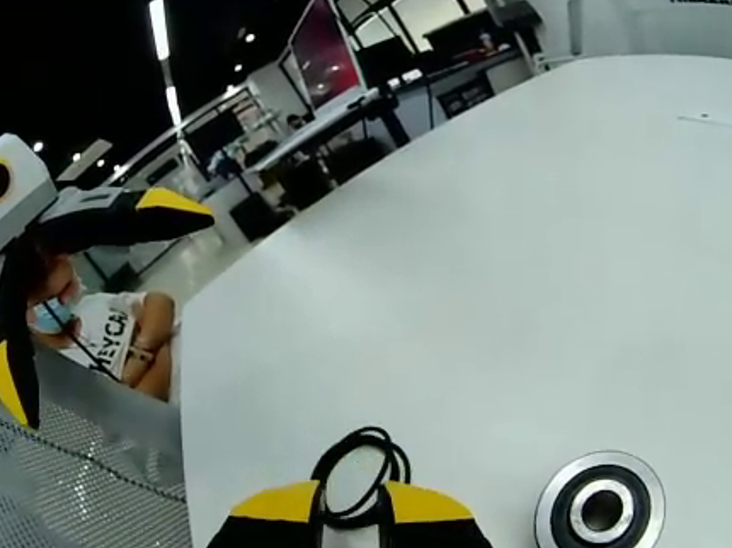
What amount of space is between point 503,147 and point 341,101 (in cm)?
39.4

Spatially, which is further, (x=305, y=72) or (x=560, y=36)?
(x=560, y=36)

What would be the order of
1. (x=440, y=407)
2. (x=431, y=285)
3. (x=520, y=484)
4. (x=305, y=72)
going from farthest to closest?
(x=305, y=72), (x=431, y=285), (x=440, y=407), (x=520, y=484)

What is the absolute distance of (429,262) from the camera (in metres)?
0.259

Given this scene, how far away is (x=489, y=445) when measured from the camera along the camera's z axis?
12.6cm

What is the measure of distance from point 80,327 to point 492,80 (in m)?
2.255

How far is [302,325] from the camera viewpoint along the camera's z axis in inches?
10.78

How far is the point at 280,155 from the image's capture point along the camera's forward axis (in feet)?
1.858

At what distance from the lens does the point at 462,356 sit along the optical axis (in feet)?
0.566

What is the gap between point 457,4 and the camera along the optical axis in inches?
102.59

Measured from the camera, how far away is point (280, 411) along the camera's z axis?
0.666 ft

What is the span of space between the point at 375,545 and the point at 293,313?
8.29 inches

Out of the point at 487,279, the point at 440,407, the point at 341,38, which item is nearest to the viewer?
the point at 440,407

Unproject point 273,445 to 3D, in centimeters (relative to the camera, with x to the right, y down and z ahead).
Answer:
(-5.2, 9.6, 18.1)

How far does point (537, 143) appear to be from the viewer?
357 millimetres

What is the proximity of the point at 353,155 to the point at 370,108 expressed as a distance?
5.939 ft

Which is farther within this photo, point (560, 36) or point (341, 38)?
point (560, 36)

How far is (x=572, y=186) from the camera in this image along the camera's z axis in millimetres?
251

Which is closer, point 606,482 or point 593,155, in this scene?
point 606,482

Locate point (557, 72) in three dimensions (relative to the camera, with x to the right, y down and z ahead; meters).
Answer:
(0.481, -0.515, 0.707)

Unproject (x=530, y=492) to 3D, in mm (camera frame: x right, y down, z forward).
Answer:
(60, 76, 101)

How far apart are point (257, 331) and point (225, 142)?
326.3cm

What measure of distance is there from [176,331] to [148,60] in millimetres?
3398
